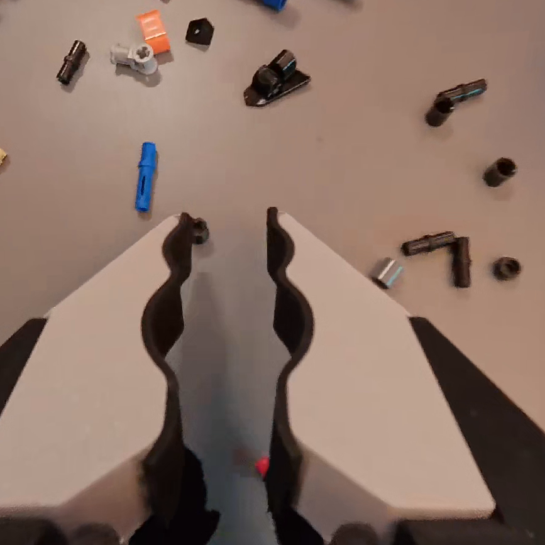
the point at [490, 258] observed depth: 174 mm
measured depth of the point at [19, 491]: 62 mm
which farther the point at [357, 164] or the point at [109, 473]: the point at [357, 164]
